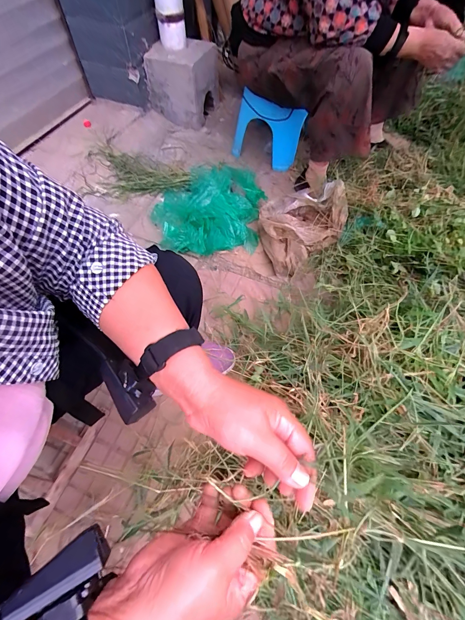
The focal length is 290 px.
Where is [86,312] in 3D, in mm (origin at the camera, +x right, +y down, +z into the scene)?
(-168, 3, 332)

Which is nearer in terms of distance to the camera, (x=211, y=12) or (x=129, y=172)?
(x=129, y=172)

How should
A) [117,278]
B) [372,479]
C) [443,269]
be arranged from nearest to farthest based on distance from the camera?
[117,278]
[372,479]
[443,269]

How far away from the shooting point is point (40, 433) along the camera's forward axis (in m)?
0.368

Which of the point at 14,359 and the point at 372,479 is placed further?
the point at 372,479

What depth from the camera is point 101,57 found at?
1.171 metres

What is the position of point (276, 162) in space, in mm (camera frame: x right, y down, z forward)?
(190, -639, 1245)

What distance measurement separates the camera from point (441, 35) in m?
0.737

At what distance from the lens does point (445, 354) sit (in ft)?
1.987

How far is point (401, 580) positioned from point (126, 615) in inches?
20.59

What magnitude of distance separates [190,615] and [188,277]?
1.192ft

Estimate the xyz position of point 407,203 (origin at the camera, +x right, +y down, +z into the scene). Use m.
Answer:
(0.519, -0.316, 0.853)

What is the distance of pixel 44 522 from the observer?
0.635 meters

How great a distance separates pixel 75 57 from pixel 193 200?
873 mm

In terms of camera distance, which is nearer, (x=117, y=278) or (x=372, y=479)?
(x=117, y=278)

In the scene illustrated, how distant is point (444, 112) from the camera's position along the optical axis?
1357mm

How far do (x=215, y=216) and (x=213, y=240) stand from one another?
3.17 inches

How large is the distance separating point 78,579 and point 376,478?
0.493m

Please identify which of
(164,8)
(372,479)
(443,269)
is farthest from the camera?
(164,8)

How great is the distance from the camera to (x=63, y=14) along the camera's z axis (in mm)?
1114

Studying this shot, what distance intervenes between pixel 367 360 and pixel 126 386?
51.1 centimetres

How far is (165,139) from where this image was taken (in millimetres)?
1379

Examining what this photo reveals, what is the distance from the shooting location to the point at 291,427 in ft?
0.888
